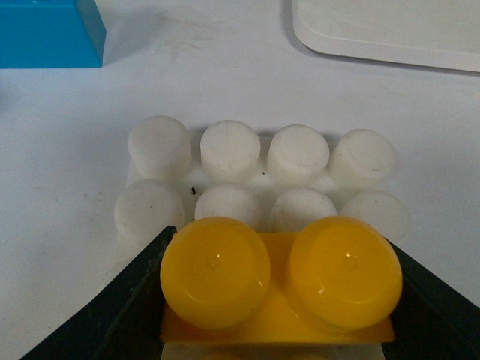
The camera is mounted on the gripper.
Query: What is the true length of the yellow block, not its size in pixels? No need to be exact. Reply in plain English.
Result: The physical length of the yellow block comes to roughly 53 millimeters.
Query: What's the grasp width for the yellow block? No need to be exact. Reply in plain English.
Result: The width across the yellow block works out to 27 millimeters.
